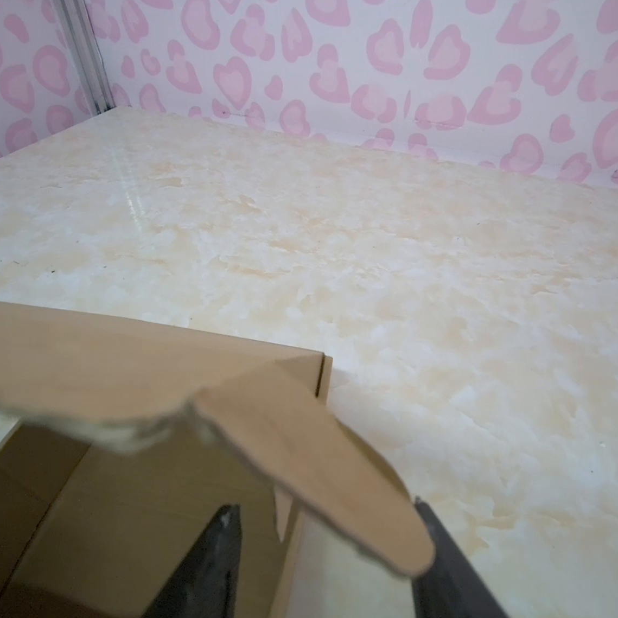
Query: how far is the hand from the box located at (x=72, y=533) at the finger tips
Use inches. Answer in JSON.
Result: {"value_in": 7.2}
